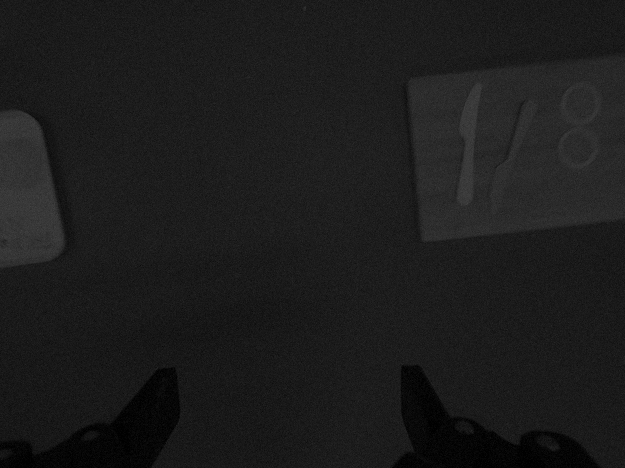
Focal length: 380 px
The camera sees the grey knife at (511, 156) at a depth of 0.553 meters.
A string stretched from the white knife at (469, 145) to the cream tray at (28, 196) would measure 0.657 meters.
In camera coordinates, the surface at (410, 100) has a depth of 0.543 meters.
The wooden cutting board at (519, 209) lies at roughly 0.563 meters from the camera.
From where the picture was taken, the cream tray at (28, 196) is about 0.559 meters away.
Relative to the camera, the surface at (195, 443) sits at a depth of 0.601 meters.
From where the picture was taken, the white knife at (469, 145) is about 0.551 meters away.
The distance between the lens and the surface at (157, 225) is 0.568 meters.
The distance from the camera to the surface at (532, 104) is 0.545 meters.
